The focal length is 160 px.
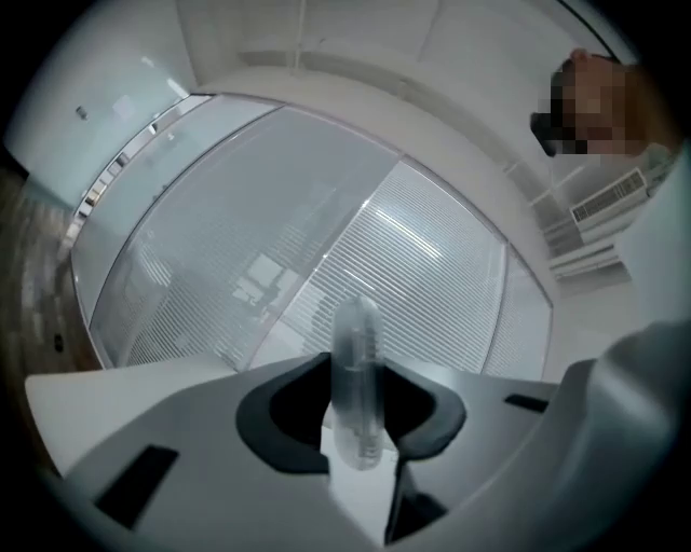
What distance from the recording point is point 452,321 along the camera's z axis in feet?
2.354

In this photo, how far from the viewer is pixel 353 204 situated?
764mm

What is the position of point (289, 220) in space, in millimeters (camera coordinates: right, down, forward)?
(-248, -242, 679)

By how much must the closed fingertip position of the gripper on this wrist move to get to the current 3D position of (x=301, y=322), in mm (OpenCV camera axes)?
(-177, 131, 486)

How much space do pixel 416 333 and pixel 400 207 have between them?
64.5cm

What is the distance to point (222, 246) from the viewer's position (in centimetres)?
59.2

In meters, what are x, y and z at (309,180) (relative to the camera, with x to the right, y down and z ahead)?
(-0.186, -0.480, 0.748)

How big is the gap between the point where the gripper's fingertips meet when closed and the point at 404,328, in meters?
0.634

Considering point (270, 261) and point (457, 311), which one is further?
point (457, 311)

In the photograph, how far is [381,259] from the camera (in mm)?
723

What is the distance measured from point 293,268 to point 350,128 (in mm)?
1077

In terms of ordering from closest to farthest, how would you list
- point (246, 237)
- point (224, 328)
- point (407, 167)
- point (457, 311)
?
point (224, 328) → point (246, 237) → point (457, 311) → point (407, 167)

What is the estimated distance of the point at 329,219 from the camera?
28.30 inches

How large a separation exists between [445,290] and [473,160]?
4.711 ft

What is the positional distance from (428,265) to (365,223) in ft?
1.232

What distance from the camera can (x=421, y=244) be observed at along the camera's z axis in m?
0.787

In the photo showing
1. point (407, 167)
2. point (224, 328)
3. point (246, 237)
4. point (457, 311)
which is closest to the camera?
point (224, 328)

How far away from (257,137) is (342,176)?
2.072ft

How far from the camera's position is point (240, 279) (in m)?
0.580

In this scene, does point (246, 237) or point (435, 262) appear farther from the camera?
point (435, 262)

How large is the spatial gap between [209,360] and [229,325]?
15.3 cm

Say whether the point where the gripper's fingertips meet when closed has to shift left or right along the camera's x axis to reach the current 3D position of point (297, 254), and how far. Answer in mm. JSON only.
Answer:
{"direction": "left", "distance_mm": 208}

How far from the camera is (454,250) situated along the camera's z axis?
32.37 inches

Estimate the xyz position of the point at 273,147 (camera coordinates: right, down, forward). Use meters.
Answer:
(-0.423, -0.751, 0.762)

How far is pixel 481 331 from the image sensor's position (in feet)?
2.407

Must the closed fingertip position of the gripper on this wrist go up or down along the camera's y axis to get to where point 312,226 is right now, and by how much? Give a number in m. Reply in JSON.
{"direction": "up", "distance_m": 0.266}

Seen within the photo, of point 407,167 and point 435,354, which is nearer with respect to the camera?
point 435,354
